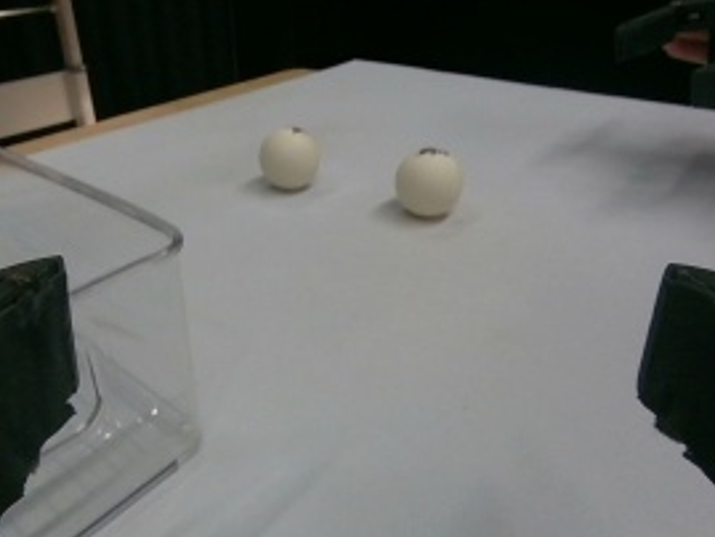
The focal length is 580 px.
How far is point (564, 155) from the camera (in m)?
0.437
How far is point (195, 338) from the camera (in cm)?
24.8
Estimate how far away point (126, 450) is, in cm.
17.0
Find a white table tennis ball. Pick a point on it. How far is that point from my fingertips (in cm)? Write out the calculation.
Where the fingertips would meet: pixel (352, 299), depth ≈ 11.4 cm
White table tennis ball: pixel (288, 147), depth ≈ 36.7 cm
Forward = object depth − fingertip depth = 36.7 − 11.4 = 25.3 cm
Right of the fingertips ≈ -1.9 cm
Down from the fingertips ≈ -8.0 cm
Distance = √(forward² + right² + down²) = √(25.3² + (-1.9)² + (-8.0)²) = 26.6 cm
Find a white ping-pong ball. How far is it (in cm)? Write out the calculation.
Pixel: (429, 174)
Opposite edges: (429, 147), (429, 216)
Apparent size = 216 − 147 = 69 px
Actual size ≈ 4.0 cm
Depth = focal length × actual size / apparent size = 580 × 4.0 / 69 = 33.6 cm
